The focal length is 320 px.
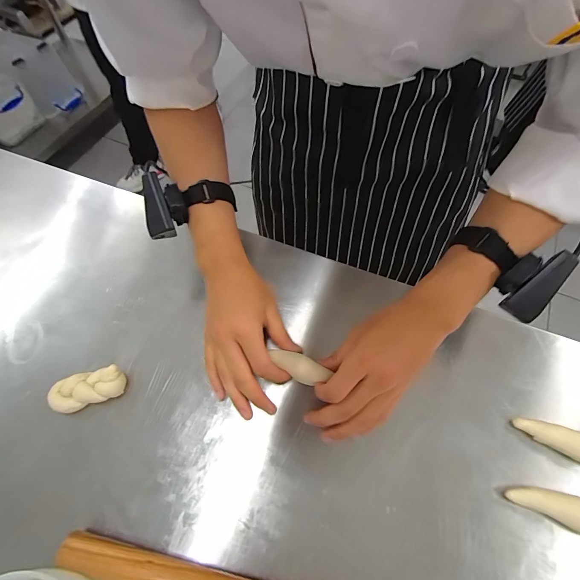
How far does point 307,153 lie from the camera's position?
0.516m

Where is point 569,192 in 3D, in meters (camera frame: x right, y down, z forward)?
(0.243, -0.085, 0.276)

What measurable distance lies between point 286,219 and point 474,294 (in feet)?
1.387

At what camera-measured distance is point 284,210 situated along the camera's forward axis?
2.101 ft

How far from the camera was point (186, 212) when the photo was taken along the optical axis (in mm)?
371

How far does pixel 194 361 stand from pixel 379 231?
17.78 inches

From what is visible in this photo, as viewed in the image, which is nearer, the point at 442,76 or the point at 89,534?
the point at 89,534

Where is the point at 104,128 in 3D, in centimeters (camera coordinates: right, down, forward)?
(-88.8, -77.2, 151.5)

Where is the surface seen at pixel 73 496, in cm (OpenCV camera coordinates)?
(-21.3, 20.3, 31.2)

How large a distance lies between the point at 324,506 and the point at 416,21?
0.412 meters

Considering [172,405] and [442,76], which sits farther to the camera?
[442,76]

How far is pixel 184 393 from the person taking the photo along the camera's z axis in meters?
0.357

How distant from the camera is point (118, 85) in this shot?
1135 mm

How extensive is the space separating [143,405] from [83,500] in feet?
0.312

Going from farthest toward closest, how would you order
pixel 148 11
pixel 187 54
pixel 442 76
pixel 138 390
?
pixel 442 76 → pixel 138 390 → pixel 187 54 → pixel 148 11

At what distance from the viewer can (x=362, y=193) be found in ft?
1.910

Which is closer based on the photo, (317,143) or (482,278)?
(482,278)

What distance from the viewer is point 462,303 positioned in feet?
1.024

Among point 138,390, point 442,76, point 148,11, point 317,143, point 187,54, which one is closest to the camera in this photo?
point 148,11

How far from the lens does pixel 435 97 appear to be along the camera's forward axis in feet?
1.421

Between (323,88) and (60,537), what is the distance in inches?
22.72

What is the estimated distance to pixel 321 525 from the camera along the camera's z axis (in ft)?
1.014

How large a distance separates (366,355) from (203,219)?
0.238m
